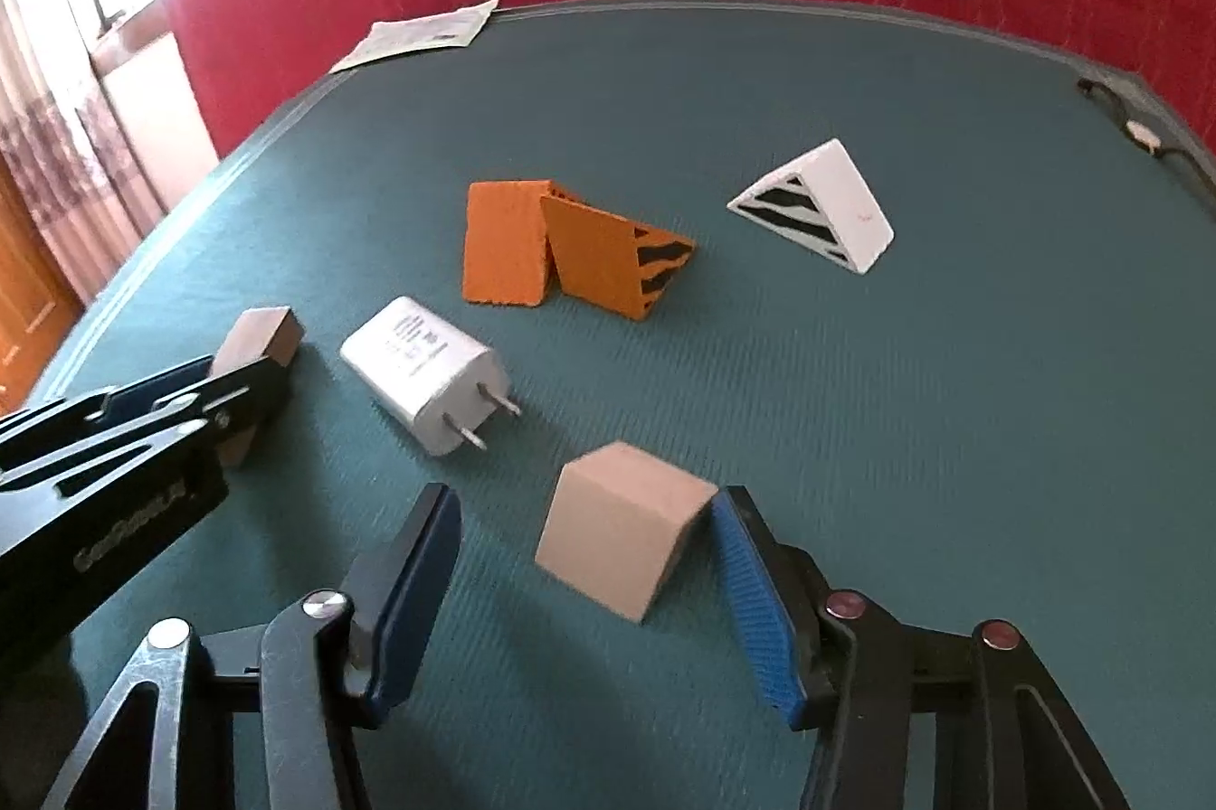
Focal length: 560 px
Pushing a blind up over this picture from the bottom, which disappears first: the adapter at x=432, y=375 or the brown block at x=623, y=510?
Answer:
the brown block
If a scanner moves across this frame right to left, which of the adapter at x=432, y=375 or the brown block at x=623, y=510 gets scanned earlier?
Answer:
the brown block
